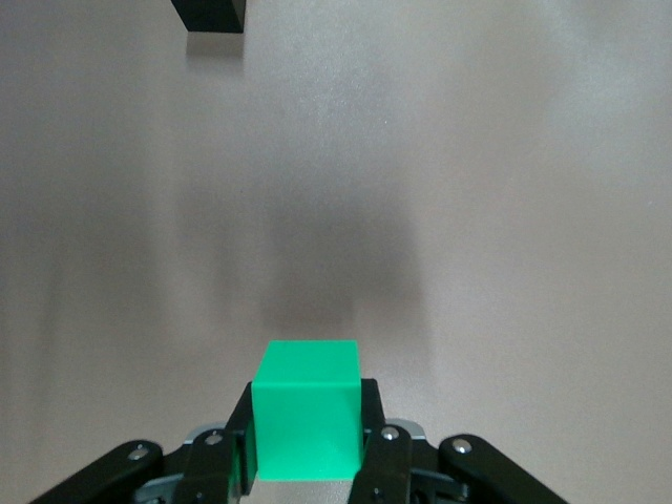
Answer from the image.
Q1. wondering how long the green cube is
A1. about 0.047 meters

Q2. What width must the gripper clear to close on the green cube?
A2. about 0.033 meters

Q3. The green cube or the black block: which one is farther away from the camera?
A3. the black block

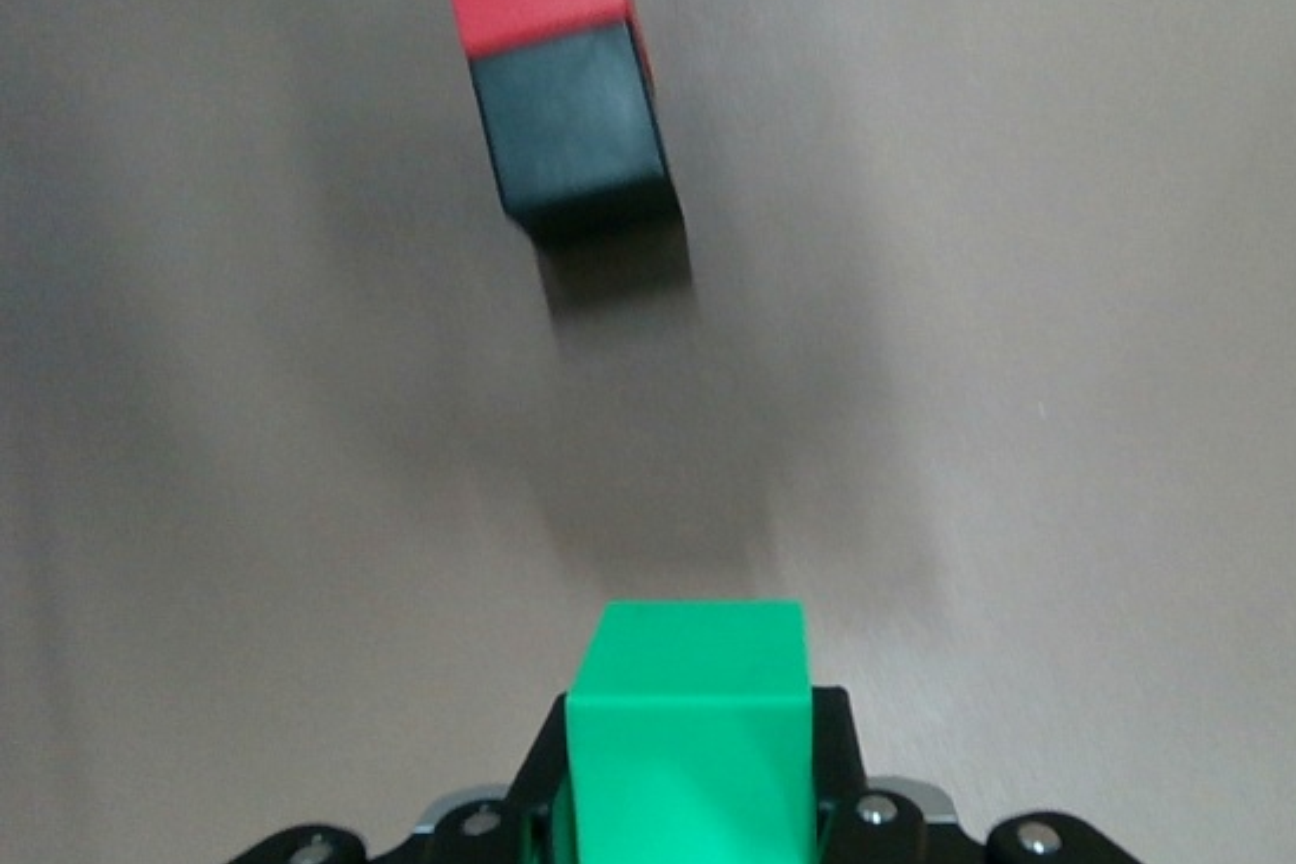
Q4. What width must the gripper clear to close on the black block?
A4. about 0.033 meters

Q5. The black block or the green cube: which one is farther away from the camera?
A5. the black block

